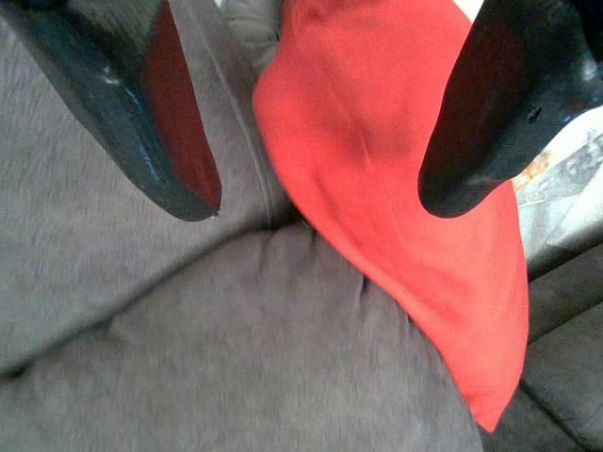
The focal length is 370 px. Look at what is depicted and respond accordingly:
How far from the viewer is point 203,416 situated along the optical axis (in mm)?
188

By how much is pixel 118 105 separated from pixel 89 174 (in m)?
0.152

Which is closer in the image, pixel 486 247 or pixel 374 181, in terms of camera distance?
pixel 374 181

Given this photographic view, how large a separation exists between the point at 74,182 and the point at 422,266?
17.6 cm

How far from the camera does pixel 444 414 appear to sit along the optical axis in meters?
0.218

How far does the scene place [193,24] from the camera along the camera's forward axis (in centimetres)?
21.3

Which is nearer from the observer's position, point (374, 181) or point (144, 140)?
point (144, 140)

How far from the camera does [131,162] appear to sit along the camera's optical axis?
66 mm

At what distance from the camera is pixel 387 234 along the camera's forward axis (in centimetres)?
17.1

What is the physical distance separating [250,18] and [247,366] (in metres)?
0.432

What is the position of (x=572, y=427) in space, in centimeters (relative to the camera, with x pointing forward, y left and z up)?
(68.2, -49.3, -37.3)

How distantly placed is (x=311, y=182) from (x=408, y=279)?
0.232 feet

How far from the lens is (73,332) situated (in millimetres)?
232

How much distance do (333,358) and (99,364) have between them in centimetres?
13.1

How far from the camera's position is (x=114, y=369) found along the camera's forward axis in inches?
8.07

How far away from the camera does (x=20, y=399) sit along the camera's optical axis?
0.213 meters

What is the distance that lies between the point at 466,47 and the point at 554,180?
3.384ft

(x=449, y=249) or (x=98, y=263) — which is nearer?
(x=449, y=249)

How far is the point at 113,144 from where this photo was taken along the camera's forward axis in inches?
2.47

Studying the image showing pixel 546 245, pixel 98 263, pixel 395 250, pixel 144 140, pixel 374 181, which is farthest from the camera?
pixel 546 245

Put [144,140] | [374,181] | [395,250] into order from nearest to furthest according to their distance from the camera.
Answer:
[144,140] < [374,181] < [395,250]

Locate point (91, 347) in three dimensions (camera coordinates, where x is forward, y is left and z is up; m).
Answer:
(0.220, 0.125, -0.073)

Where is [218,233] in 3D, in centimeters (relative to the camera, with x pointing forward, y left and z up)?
(23.0, 5.2, -0.6)
